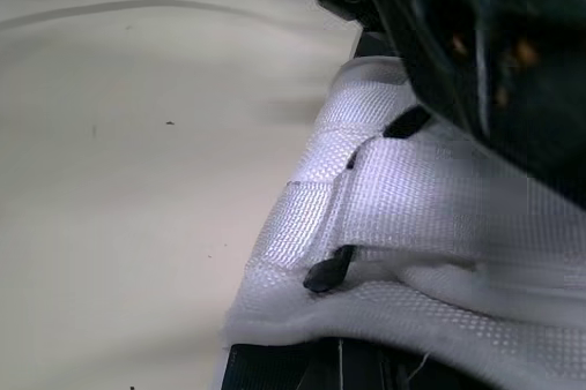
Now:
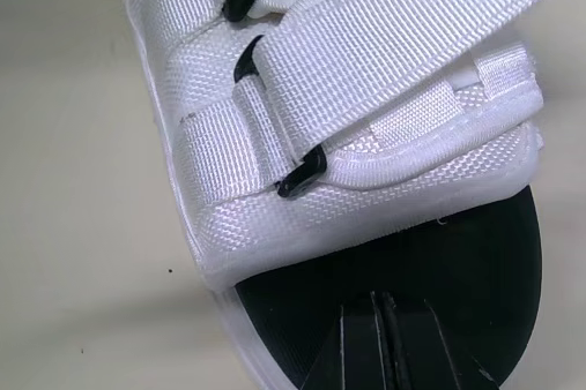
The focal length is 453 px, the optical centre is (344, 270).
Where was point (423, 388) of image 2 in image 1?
on the gripper
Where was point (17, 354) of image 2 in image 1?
out of view
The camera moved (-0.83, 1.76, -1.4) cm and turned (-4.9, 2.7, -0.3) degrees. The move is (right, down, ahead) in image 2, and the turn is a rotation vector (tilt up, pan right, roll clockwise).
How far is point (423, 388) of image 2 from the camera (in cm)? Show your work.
Match in image 1: it moves with the camera, so can't triangulate
Depth by eye ~ 6.4 cm
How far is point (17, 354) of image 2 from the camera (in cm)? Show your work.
Match in image 1: out of view, so can't triangulate
Depth by eye ~ 10.4 cm
